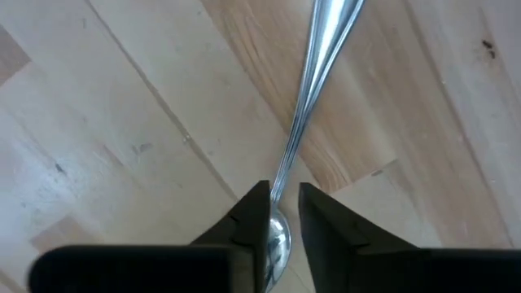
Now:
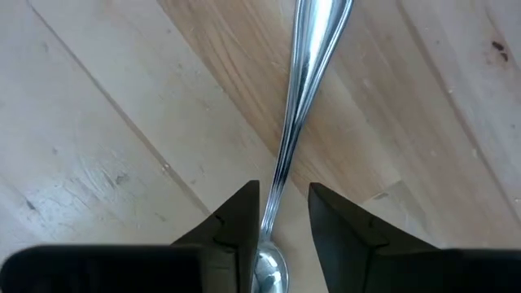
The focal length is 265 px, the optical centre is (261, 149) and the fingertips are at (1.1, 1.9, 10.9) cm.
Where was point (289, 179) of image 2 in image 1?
[297, 157]
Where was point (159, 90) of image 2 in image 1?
[186, 67]
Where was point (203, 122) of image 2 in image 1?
[224, 98]
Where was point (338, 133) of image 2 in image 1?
[343, 114]
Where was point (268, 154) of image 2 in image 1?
[280, 130]
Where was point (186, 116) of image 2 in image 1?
[209, 92]
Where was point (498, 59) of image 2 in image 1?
[486, 56]
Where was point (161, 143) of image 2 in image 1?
[184, 116]
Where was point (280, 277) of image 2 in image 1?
[284, 239]
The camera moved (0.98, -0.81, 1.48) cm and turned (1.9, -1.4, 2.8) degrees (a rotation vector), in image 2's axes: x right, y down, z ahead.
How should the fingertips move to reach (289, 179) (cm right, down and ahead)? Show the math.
In image 1: (297, 157)
Lens distortion: small
Corrected for the turn = (297, 157) rotated by (-1.9, 1.4, -2.8) degrees = (304, 164)
Parallax in x = 304 - 289 = 15 px
Pixels from centre = 304 - 261 = 43 px
Depth = (focal length × move right - pixels from centre × move ahead) / parallax = (265 × 0.98 - 43 × 1.48) / 15 = (259.7 - 63.64) / 15 = 196.06 / 15 = 13.1 cm
Right of the camera = (x - centre x) × depth / focal length = (289 - 261) × 13.1 / 265 = 1.4 cm
Down from the camera = (y - centre y) × depth / focal length = (179 - 149) × 13.1 / 265 = 1.5 cm
From the fingertips = (right, down, depth) - fingertips = (1.4, 1.5, 13.1) - (1.1, 1.9, 10.9) = (0.3, -0.4, 2.2) cm
If I closed now, would that point be between the fingertips? no
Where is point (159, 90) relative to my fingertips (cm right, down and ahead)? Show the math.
In image 1: (186, 67)
Lens distortion: small
Corrected for the turn = (186, 67) rotated by (-1.9, 1.4, -2.8) degrees = (190, 81)
Parallax in x = 190 - 159 = 31 px
Pixels from centre = 190 - 261 = -71 px
Depth = (focal length × move right - pixels from centre × move ahead) / parallax = (265 × 0.98 - (-71) × 1.48) / 31 = (259.7 - (-105.08)) / 31 = 364.78 / 31 = 11.8 cm
Right of the camera = (x - centre x) × depth / focal length = (159 - 261) × 11.8 / 265 = -4.5 cm
Down from the camera = (y - centre y) × depth / focal length = (90 - 149) × 11.8 / 265 = -2.6 cm
From the fingertips = (right, down, depth) - fingertips = (-4.5, -2.6, 11.8) - (1.1, 1.9, 10.9) = (-5.6, -4.5, 0.9) cm
If I closed now, would that point be between the fingertips? no
